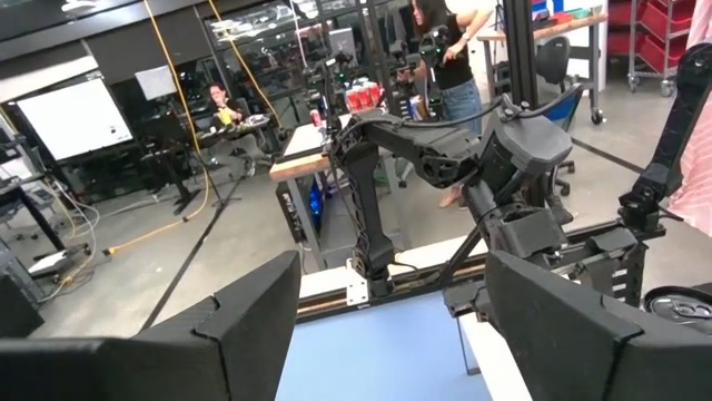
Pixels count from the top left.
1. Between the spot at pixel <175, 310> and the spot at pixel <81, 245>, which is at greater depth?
The spot at pixel <81, 245>
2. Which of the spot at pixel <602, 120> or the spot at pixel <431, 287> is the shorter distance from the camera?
The spot at pixel <431, 287>
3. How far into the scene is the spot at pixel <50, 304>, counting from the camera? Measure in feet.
9.5 feet
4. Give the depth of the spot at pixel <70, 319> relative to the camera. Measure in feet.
8.6 feet
